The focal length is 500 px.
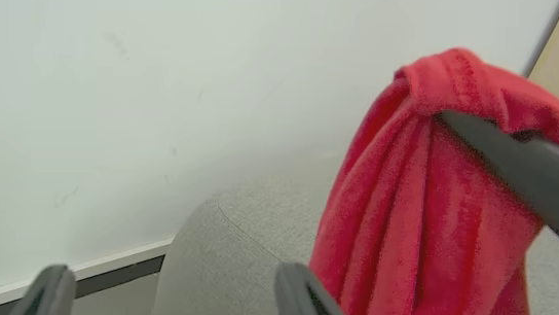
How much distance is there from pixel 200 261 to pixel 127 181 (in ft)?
0.912

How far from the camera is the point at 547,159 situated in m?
0.164

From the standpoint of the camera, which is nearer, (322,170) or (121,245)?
(322,170)

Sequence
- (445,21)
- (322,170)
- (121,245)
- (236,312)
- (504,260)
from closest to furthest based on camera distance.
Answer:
(504,260) < (236,312) < (322,170) < (121,245) < (445,21)

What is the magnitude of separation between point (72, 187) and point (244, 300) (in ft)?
1.135

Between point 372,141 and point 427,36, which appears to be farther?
point 427,36

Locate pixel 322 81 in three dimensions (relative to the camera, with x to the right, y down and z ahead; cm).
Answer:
(7.5, -14.0, 103.1)

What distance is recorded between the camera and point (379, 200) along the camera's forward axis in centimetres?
17.2

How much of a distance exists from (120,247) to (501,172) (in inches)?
30.12

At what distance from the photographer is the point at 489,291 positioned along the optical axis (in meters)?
0.166

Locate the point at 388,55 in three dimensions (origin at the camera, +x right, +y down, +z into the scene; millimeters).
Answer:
(216, -205, 1152)

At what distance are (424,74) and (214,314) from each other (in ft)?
1.427

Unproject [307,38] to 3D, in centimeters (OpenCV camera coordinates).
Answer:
(4.3, -20.2, 94.1)

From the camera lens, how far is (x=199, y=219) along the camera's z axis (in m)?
0.589

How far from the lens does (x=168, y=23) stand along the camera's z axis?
2.334 feet

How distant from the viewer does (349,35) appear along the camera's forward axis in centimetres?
102.6

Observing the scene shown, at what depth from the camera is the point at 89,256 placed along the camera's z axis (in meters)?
0.788

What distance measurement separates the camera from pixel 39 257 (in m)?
0.714

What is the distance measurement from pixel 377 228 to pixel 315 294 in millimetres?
81

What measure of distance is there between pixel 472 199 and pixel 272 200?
0.427 m

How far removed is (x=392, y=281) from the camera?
0.168 m

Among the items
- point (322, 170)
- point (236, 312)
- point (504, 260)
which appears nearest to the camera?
point (504, 260)

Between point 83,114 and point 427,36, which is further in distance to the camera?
point 427,36
